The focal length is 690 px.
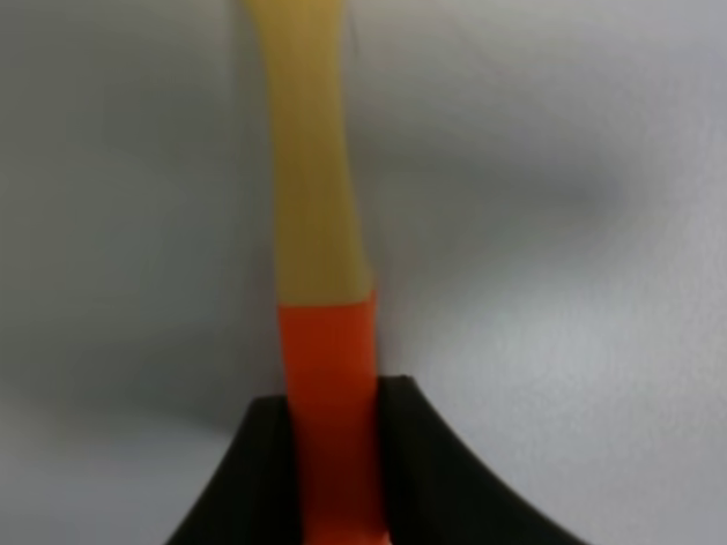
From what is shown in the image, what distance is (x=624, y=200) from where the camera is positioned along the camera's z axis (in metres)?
0.112

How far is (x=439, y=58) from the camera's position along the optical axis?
0.108 meters

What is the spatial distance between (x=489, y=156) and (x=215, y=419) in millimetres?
64

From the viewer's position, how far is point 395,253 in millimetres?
116

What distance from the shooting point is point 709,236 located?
113 millimetres

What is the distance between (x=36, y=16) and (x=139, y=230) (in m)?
0.035

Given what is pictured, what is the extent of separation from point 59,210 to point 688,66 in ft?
0.329

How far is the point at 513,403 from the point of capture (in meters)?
0.121

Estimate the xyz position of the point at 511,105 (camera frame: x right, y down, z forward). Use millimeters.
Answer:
(23, -26, 109)

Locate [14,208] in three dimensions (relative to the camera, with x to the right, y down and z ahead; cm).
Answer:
(-5.6, -1.0, 11.2)

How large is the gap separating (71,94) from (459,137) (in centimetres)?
6.0

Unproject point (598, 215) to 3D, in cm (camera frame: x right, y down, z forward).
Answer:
(3.8, -0.9, 11.3)

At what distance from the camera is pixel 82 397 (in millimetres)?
119

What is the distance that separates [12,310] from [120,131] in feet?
0.117

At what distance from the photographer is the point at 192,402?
119 millimetres

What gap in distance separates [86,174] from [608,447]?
9.9 centimetres

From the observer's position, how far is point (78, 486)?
12.3cm

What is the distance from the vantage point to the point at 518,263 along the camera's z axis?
11.6 cm
